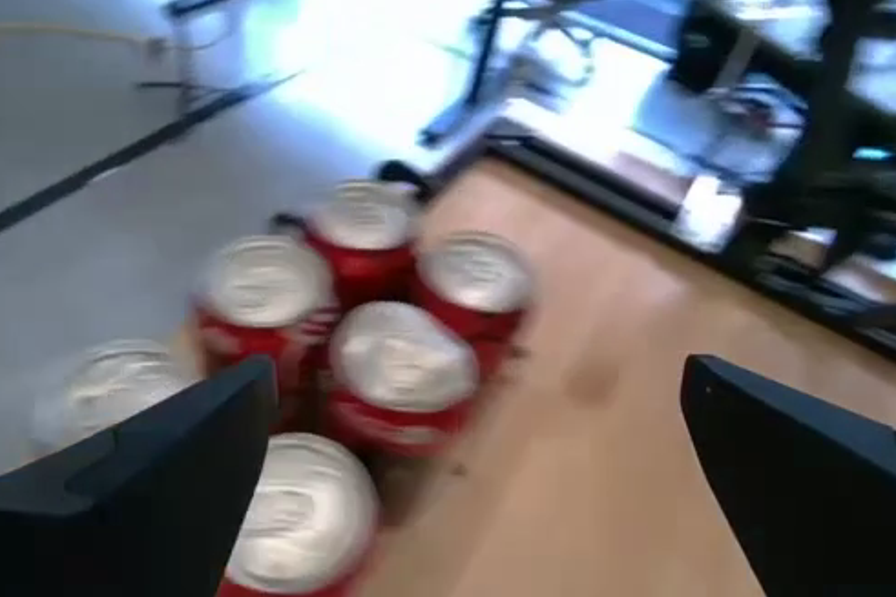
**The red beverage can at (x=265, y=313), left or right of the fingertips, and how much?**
7.6 centimetres left

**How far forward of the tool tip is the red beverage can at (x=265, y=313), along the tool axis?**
13.4 centimetres

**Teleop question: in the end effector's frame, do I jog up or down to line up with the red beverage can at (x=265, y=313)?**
down

